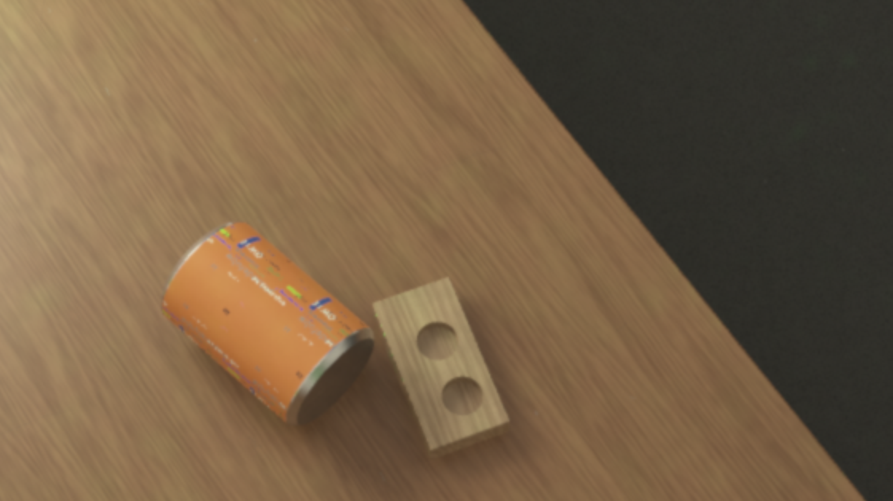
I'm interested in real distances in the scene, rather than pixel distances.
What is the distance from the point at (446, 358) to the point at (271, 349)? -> 0.11 metres
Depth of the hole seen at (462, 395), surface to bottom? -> 0.01 metres
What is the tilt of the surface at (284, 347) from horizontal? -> 20 deg
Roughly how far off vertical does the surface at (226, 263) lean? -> 86 deg
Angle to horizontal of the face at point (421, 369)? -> 0 deg
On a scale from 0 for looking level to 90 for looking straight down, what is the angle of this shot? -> 65 deg
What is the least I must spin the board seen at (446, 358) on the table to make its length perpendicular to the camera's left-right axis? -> 24 deg
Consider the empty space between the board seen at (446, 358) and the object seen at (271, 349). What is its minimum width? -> 0.01 metres
